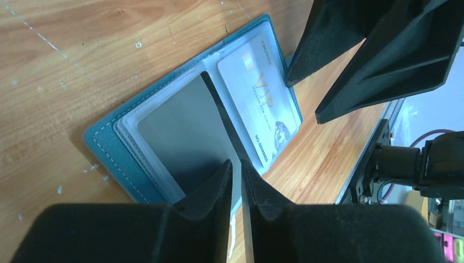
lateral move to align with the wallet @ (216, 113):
11 millimeters left
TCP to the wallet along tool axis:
19 millimeters
